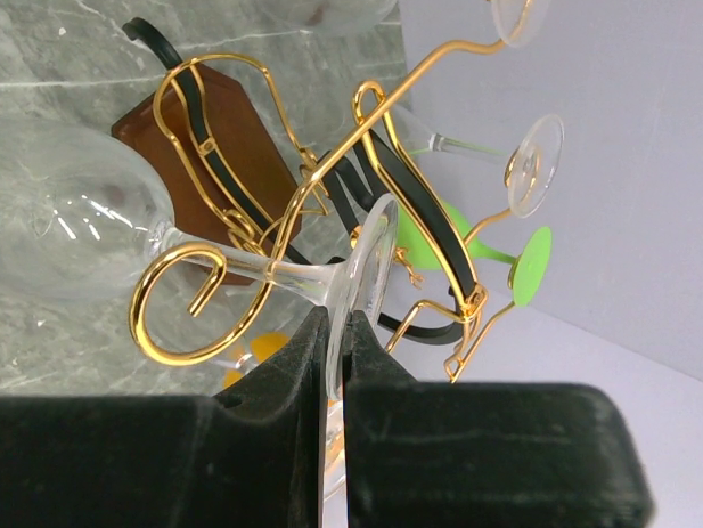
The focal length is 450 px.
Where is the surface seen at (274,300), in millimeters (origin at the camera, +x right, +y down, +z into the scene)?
(-96, 45, 556)

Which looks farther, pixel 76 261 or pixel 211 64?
pixel 211 64

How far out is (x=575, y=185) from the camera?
51.3 centimetres

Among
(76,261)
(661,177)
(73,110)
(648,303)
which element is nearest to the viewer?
(76,261)

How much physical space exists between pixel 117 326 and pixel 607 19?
52.9cm

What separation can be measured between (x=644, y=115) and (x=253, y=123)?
14.74 inches

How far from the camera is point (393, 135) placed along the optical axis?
198mm

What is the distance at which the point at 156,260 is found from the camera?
0.439 feet

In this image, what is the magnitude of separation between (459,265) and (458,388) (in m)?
0.204

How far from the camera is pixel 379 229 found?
153 millimetres

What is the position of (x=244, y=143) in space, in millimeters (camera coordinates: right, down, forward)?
(-102, -115, 425)

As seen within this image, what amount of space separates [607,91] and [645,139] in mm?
60

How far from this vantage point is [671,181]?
0.436m

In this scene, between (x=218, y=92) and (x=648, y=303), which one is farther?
(x=648, y=303)

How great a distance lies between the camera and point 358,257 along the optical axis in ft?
0.477

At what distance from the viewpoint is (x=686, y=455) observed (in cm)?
47.7

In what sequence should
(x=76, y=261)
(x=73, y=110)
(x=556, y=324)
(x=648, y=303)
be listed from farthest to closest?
1. (x=556, y=324)
2. (x=648, y=303)
3. (x=73, y=110)
4. (x=76, y=261)

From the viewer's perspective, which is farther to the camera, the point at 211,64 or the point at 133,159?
the point at 211,64

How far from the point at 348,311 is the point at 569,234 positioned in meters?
0.503

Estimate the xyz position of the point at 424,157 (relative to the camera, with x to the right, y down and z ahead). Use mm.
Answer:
(108, -156, 659)

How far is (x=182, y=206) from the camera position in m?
0.404

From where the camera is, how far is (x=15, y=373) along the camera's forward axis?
368 millimetres

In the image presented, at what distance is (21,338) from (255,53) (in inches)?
12.50
